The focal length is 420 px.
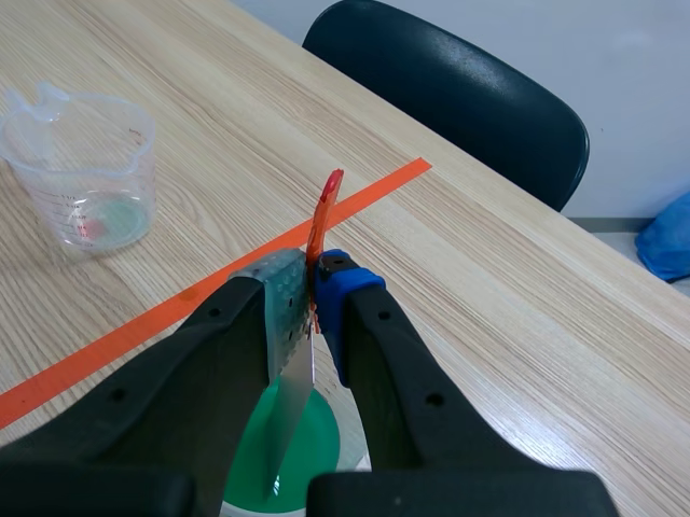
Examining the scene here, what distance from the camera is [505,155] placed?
527 millimetres

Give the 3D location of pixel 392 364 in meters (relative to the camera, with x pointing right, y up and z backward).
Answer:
(0.007, -0.019, -0.074)

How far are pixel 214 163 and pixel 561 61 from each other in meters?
1.011

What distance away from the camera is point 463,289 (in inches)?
14.74

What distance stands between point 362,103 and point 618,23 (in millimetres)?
864

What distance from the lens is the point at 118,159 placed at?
13.59 inches

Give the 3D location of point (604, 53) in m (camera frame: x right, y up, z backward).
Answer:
(0.647, 0.519, -1.064)

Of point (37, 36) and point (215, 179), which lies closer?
point (215, 179)

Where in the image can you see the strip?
(292, 399)

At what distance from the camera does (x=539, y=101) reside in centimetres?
51.1

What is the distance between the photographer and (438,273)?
1.246ft

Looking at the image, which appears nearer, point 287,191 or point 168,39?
point 287,191

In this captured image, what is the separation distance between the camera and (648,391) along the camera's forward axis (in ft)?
1.133

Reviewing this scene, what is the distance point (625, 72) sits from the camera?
112.1 centimetres

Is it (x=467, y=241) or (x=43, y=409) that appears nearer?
(x=43, y=409)

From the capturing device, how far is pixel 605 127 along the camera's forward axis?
1.259 metres

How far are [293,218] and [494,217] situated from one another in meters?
0.215

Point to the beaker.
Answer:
[318, 453]

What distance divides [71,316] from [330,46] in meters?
0.501
